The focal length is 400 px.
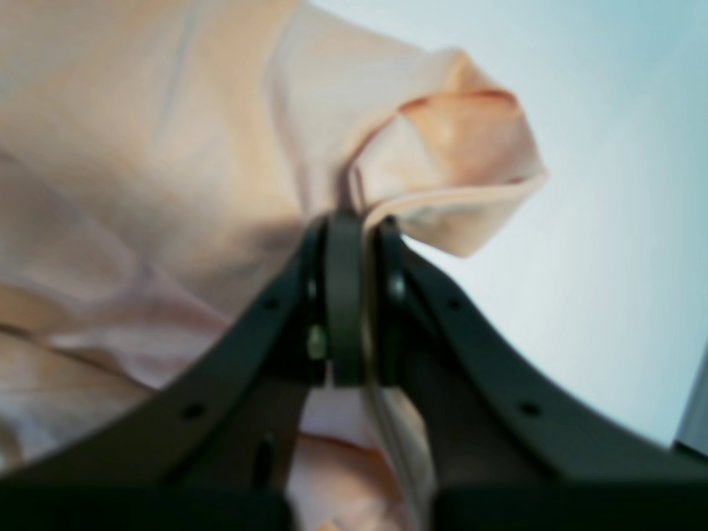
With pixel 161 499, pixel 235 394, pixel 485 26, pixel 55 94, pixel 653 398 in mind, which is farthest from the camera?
pixel 653 398

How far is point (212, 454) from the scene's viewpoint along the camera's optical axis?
2.09 inches

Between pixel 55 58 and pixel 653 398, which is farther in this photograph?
pixel 653 398

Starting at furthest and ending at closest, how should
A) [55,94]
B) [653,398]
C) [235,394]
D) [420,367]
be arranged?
[653,398]
[55,94]
[420,367]
[235,394]

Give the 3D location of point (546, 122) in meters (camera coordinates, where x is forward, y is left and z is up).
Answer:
(0.262, -0.126, 0.094)

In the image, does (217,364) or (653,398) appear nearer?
(217,364)

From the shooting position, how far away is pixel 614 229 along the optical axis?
0.293 m

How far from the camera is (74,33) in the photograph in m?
0.171

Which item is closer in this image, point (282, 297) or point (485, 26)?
point (282, 297)

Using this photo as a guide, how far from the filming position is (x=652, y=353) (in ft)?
1.057

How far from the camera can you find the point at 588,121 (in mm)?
273

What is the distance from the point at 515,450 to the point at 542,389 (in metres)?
0.011

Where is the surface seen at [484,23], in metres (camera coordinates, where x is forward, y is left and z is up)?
(0.239, -0.078, 0.145)

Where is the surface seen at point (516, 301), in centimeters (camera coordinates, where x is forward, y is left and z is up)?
(27.2, -11.1, -2.4)

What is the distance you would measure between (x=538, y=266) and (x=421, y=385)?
0.726ft

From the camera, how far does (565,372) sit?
0.963 ft

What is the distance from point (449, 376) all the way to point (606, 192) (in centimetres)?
27.9

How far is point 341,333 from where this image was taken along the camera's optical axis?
0.308ft

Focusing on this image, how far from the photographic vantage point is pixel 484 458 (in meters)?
0.062

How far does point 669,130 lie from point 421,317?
13.08 inches

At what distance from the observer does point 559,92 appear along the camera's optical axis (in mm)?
263

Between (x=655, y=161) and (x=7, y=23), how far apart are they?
39.6 cm

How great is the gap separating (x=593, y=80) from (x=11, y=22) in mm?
323
